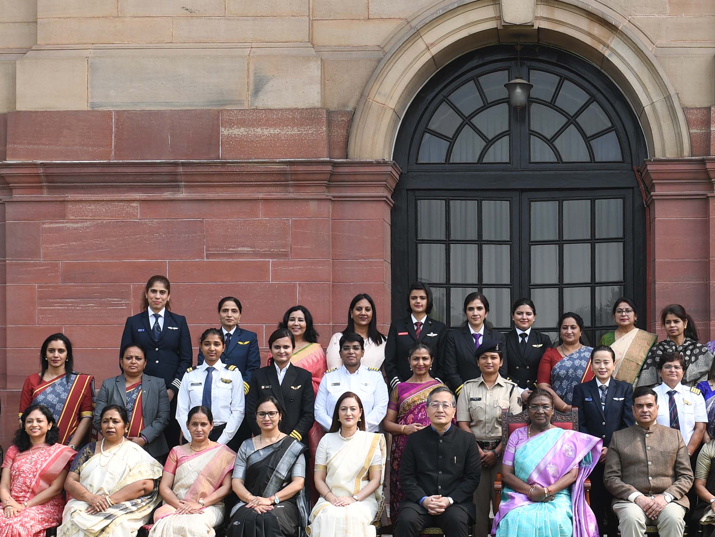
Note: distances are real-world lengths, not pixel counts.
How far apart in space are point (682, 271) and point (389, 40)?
343 cm

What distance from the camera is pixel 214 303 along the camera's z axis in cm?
1088

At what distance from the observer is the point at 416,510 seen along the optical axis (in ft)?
23.7

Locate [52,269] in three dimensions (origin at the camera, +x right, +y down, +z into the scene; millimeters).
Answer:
(-2713, 32, 11119)

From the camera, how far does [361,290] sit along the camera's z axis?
10834 mm

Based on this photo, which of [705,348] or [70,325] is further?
[70,325]

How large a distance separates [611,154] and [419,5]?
2257 mm

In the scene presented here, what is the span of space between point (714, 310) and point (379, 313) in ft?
10.1

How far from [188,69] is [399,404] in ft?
14.6

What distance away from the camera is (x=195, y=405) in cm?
835

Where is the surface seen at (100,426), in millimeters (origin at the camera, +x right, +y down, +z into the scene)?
(-1660, 1044, 7920)

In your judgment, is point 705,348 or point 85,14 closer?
point 705,348

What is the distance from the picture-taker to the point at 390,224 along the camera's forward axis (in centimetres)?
1118

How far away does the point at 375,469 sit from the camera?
296 inches

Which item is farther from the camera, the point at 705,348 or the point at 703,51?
the point at 703,51

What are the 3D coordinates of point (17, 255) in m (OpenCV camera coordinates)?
(-3.04, -0.09, 11.20)

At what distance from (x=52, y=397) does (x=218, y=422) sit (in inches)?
45.1

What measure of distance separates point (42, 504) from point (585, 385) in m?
3.65

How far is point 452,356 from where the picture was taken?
28.1 ft

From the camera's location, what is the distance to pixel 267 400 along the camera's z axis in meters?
7.70

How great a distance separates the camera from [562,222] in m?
11.1
